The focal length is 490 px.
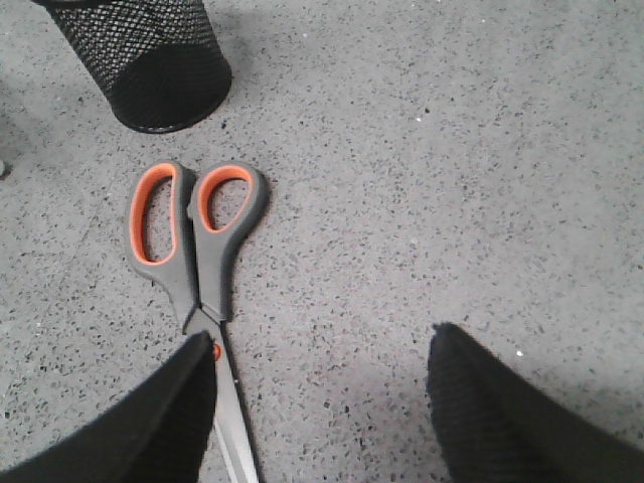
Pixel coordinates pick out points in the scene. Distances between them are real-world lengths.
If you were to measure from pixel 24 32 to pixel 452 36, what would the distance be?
0.331 m

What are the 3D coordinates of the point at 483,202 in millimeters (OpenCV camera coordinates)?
(82, -15, 257)

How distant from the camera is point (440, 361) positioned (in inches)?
4.18

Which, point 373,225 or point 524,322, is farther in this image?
point 373,225

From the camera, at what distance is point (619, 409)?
20.1cm

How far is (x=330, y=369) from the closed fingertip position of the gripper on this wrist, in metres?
0.111

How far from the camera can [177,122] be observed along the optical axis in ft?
1.028

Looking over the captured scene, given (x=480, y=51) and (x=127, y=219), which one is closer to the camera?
(x=127, y=219)

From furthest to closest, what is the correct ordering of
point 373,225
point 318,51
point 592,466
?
point 318,51 → point 373,225 → point 592,466

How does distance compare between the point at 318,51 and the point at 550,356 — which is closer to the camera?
the point at 550,356

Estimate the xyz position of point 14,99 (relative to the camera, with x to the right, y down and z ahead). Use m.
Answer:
(-0.221, -0.094, 0.352)

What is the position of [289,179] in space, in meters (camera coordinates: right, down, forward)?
(-0.021, -0.030, 0.283)

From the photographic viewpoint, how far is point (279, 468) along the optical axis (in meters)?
0.206

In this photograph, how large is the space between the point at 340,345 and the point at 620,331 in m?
0.122

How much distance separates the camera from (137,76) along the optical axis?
287 mm

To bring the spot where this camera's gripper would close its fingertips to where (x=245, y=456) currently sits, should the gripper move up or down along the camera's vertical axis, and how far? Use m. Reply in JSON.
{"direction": "down", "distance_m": 0.062}

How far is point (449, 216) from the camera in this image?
0.256 m

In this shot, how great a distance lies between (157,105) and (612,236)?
26.2 cm

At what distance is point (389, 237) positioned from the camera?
255mm

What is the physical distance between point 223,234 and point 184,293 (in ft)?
0.117

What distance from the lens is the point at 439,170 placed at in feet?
0.891

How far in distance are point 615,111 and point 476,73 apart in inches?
3.15

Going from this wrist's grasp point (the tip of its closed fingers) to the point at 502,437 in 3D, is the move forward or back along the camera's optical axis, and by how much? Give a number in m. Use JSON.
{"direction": "back", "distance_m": 0.042}

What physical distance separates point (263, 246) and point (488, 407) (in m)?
0.193

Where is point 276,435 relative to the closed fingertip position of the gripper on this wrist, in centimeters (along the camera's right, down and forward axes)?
(-2.2, 5.6, 9.6)

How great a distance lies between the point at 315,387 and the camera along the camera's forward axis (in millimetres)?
221

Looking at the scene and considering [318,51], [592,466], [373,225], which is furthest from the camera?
[318,51]
